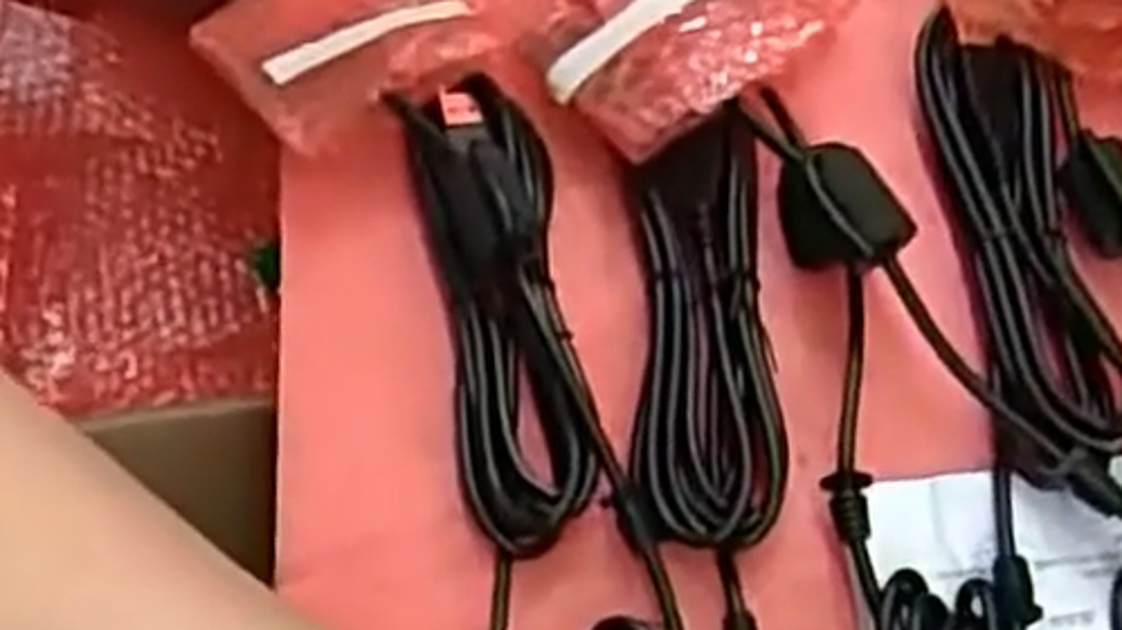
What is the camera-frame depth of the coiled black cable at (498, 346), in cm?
41.6
